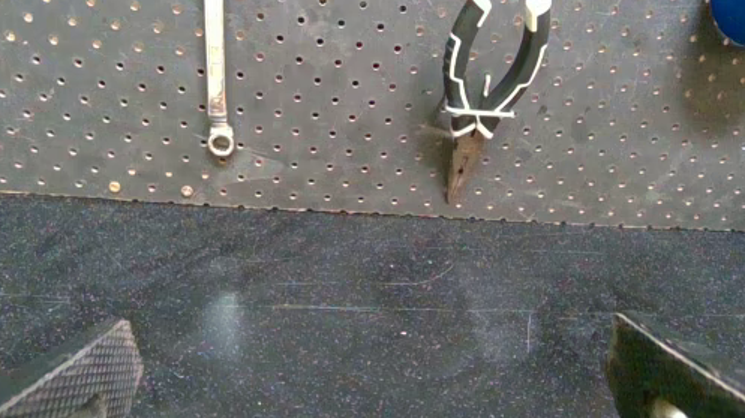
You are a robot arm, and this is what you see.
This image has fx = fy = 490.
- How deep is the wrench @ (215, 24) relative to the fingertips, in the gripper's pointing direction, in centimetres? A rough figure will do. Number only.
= 25
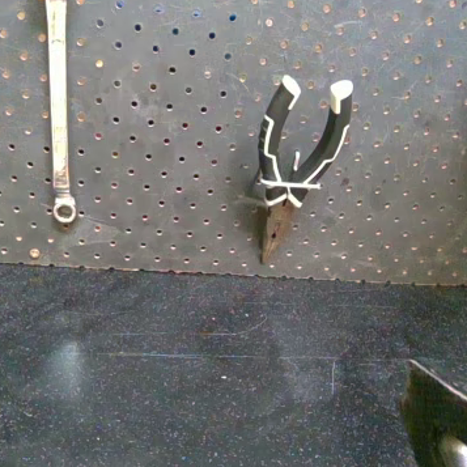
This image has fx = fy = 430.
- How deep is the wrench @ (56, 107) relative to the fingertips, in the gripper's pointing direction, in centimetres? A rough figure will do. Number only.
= 25
